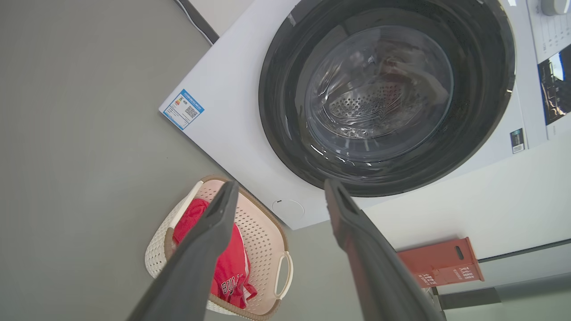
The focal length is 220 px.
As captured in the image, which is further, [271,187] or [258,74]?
[271,187]

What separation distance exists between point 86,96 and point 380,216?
1.404 m

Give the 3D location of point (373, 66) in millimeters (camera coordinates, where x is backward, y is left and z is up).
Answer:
(-432, -182, 176)

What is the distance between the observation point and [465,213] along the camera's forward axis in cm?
113.6

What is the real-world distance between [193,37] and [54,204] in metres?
0.728

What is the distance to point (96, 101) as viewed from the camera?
46.8 centimetres

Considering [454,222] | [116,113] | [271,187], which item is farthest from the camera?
[454,222]

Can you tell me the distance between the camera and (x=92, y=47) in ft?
1.668

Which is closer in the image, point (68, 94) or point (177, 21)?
point (68, 94)

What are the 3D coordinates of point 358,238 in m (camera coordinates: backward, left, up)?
(-0.074, -0.026, -0.029)

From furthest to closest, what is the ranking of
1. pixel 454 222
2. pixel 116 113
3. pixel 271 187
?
pixel 454 222 > pixel 271 187 > pixel 116 113

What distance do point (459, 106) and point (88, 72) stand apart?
803mm

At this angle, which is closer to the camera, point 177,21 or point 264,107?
point 264,107

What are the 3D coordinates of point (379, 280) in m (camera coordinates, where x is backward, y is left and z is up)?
(-0.061, -0.028, -0.037)

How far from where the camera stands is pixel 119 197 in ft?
1.406

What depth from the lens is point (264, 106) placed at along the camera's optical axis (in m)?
0.475

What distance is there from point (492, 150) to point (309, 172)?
1.388 ft

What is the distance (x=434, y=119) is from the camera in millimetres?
454

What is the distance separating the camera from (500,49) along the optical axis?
0.338 metres

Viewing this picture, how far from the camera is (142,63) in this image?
0.601 meters

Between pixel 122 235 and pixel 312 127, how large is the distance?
0.449m

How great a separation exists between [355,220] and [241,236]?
0.516 m

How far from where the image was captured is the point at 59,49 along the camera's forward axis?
1.480 feet
